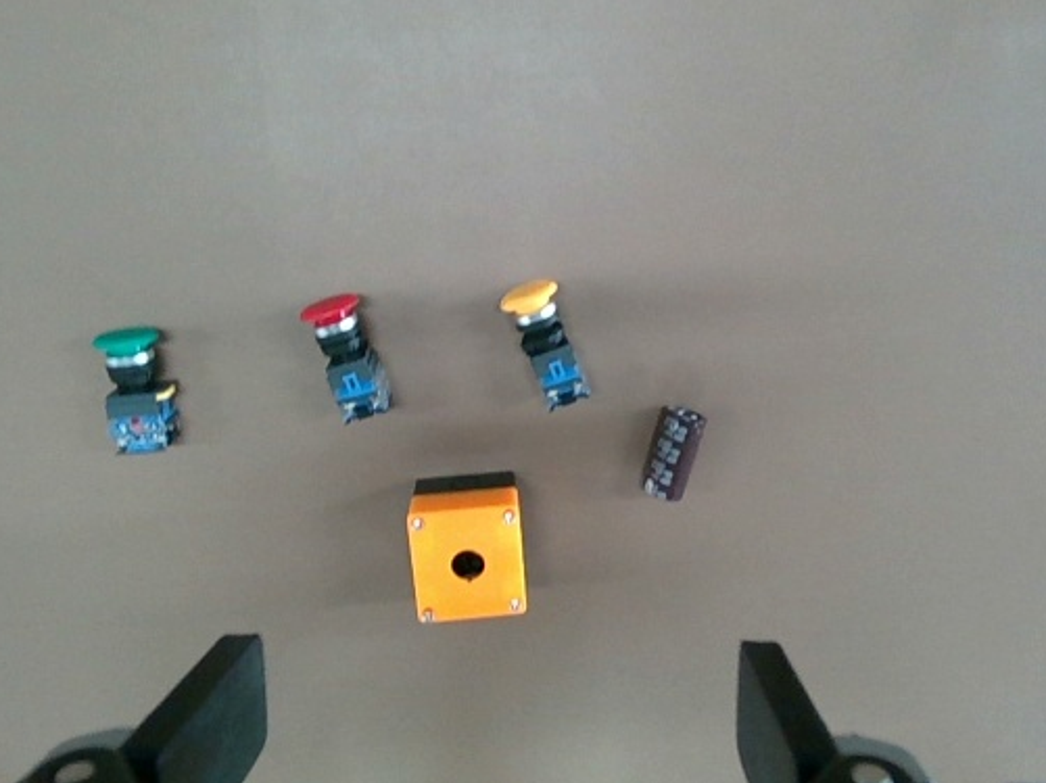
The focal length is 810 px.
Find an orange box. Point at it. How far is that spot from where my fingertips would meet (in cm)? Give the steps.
Where the fingertips would meet: pixel (509, 660), depth ≈ 16.4 cm
Orange box: pixel (462, 525), depth ≈ 52.0 cm
Ahead = object depth − fingertip depth = 52.0 − 16.4 = 35.6 cm
Right of the fingertips ≈ -5.4 cm
Down from the fingertips ≈ 4.2 cm
Distance = √(ahead² + right² + down²) = √(35.6² + (-5.4)² + 4.2²) = 36.3 cm
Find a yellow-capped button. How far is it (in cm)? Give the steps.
Position in the image: (527, 299)
Opposite edges: (502, 307), (556, 289)
Span in the image = √((556 − 502)² + (307 − 289)²) = 57 px
Physical span ≈ 3.6 cm
Distance = focal length × physical span / span in the image = 810 × 3.6 / 57 = 51.2 cm
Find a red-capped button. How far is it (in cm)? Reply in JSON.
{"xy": [328, 312], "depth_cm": 50.7}
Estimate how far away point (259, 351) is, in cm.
54.3
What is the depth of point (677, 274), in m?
0.556
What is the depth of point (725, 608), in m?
0.624
